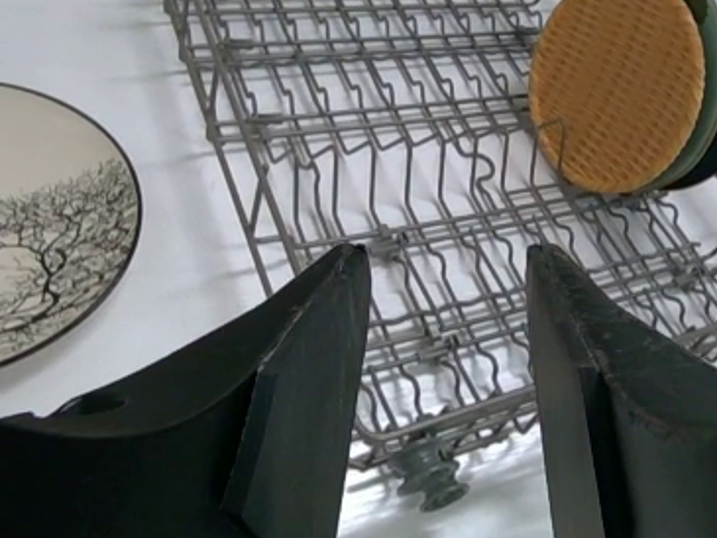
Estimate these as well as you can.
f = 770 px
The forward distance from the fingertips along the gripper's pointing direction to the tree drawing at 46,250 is 17 centimeters.
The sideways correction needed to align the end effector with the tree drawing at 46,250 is 25 centimeters left.
